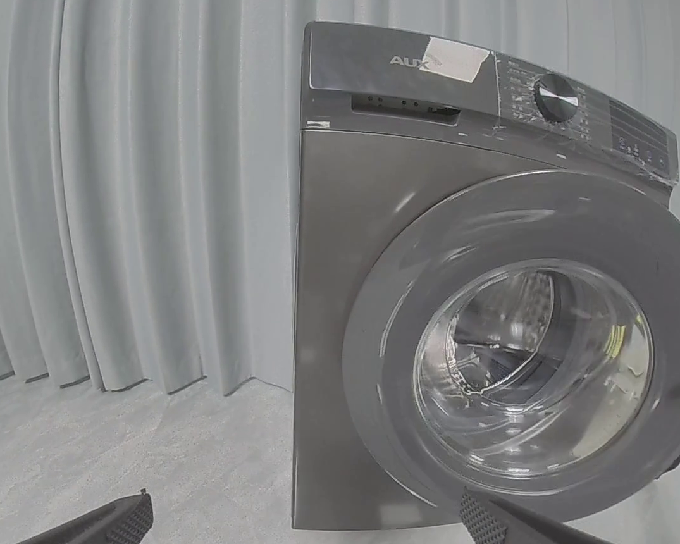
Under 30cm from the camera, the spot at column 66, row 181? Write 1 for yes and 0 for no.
0
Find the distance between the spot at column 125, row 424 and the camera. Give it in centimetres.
77.7
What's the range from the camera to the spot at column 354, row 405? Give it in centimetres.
41.9
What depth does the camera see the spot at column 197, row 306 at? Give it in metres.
0.920
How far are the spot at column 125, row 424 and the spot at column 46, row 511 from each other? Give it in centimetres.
35.1
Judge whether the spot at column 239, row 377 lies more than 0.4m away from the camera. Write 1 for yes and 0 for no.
1
